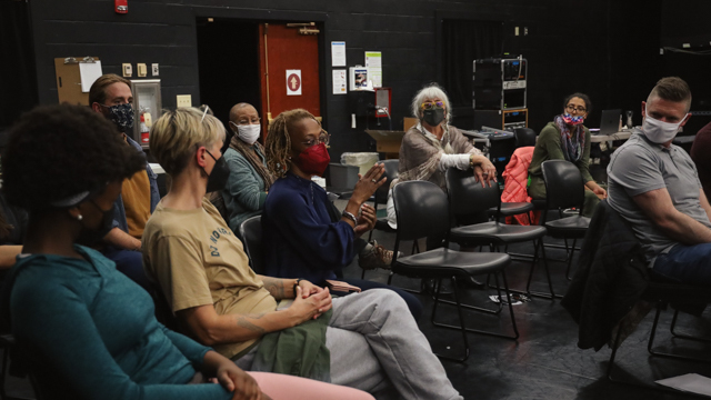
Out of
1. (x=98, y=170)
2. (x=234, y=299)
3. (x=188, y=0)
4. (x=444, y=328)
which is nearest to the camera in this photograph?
(x=98, y=170)

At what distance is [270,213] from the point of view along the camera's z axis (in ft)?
7.48

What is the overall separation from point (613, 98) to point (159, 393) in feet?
38.2

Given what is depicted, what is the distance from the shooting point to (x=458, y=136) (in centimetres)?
443

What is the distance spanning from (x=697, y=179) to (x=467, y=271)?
1095 mm

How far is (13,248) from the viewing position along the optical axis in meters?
2.38

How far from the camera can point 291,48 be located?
758cm

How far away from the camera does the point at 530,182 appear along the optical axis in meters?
5.02

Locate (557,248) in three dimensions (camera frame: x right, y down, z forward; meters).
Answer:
(1.67, 0.40, 5.28)

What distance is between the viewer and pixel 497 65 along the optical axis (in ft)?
27.1

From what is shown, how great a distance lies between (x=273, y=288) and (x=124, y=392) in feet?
2.89

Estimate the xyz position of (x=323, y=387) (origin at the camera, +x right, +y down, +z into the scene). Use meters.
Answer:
(-0.08, 0.47, 1.60)

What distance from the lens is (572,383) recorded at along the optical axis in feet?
9.11

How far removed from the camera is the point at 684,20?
398 inches

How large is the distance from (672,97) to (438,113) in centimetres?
178

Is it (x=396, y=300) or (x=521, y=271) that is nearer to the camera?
(x=396, y=300)

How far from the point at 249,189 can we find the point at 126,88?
0.93 metres

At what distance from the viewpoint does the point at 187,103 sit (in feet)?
21.6

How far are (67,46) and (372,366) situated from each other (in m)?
4.92

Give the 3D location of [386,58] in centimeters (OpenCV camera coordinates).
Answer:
(39, -183, 823)

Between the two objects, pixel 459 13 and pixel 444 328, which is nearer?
pixel 444 328

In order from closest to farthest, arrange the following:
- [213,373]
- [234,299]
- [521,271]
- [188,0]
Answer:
[213,373] < [234,299] < [521,271] < [188,0]
